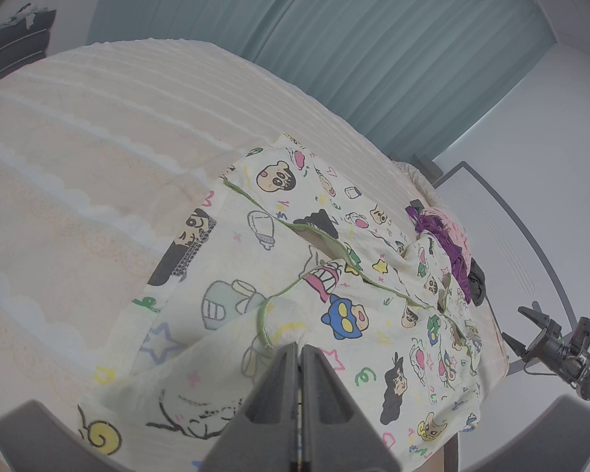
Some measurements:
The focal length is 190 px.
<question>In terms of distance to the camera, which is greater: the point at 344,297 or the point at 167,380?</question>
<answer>The point at 344,297, by depth.</answer>
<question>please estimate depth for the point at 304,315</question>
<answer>It's about 12.8 cm away.</answer>
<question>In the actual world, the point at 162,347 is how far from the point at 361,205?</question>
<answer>Roughly 33.5 cm.</answer>
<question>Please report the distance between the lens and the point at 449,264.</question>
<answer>Maybe 39.0 cm.</answer>
